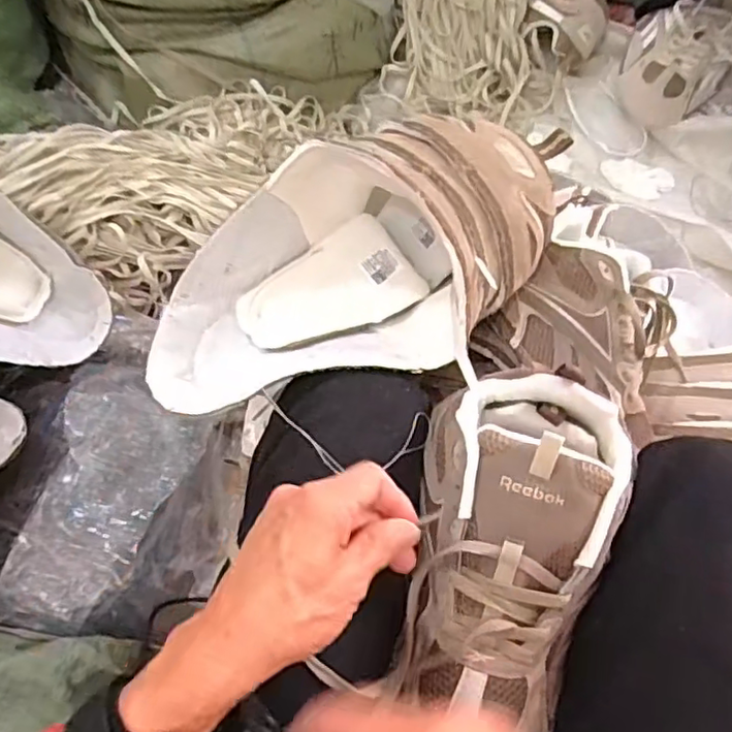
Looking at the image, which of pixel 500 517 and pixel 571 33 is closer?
pixel 500 517

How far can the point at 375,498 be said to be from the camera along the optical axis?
32.5cm

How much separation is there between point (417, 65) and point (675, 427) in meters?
0.68

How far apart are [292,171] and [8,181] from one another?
517 mm

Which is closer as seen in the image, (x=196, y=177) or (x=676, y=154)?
(x=196, y=177)

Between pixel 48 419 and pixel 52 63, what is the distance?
0.58m

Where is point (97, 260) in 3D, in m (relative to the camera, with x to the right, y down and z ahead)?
(-0.313, -0.123, 0.761)

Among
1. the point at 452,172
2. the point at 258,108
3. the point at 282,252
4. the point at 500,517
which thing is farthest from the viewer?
the point at 258,108

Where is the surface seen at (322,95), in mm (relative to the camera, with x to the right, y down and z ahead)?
(-64, -398, 961)

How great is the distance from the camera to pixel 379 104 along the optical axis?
96.6cm

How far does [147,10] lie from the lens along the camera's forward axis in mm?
861

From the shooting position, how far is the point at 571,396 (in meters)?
0.39

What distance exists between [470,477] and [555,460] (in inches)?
1.82

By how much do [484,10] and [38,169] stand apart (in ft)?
2.10

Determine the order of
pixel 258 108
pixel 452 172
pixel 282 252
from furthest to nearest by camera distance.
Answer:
pixel 258 108 → pixel 282 252 → pixel 452 172

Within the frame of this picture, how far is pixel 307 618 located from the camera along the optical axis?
10.93 inches

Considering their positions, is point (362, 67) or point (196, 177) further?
point (362, 67)

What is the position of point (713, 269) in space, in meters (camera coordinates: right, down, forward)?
(0.466, -0.128, 0.860)

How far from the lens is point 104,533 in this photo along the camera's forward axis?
0.63 m

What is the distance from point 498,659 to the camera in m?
0.35

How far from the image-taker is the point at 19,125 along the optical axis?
33.14 inches

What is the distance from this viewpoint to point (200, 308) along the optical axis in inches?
18.30

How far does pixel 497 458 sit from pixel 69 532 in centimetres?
47.1
